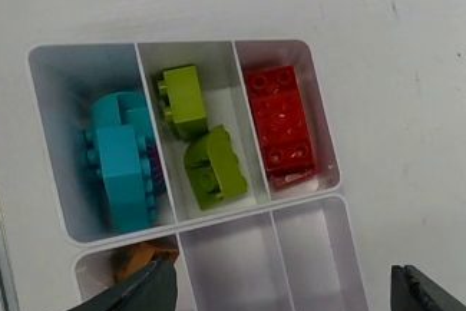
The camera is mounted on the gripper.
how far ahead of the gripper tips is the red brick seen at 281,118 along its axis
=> approximately 0.187 m
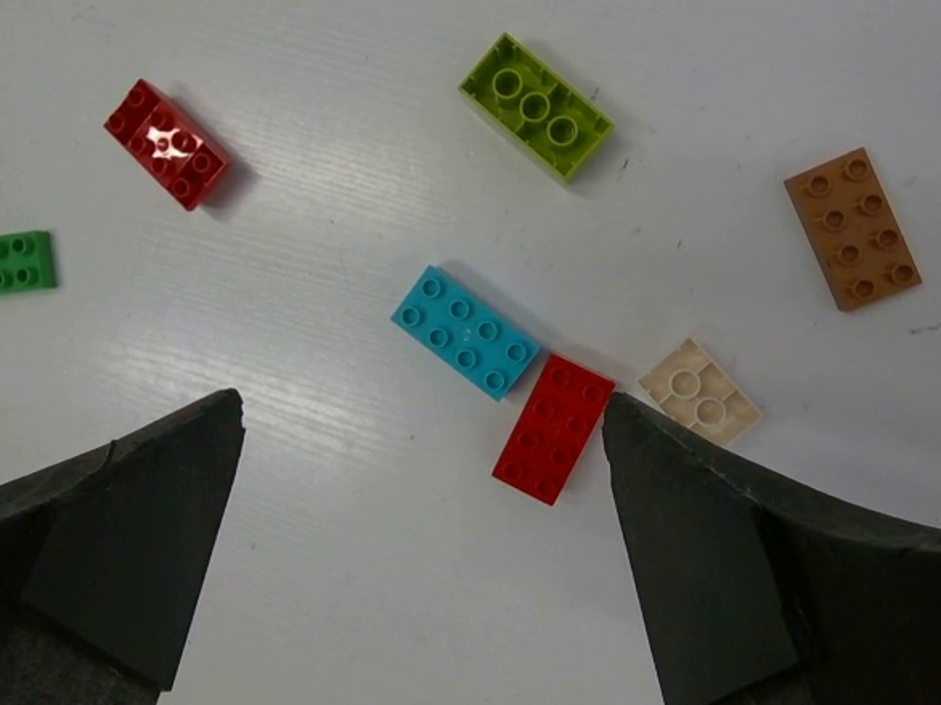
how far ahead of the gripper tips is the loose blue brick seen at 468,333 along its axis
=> approximately 0.100 m
